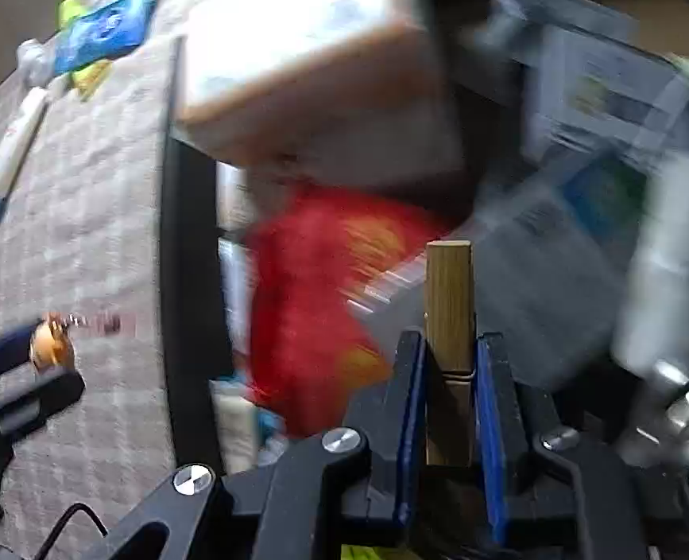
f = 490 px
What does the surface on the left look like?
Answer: Light, checkered fabric
What's the depth of the spot at (450, 309) in this frame?
Answer: approximately 116 millimeters
Is the point at (551, 441) more distant from the camera than 130 millimeters? (Y/N)
Answer: N
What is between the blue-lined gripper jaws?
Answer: A narrow wooden piece is between the jaws.
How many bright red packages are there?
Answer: One
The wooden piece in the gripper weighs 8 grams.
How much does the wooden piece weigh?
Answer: 8 grams
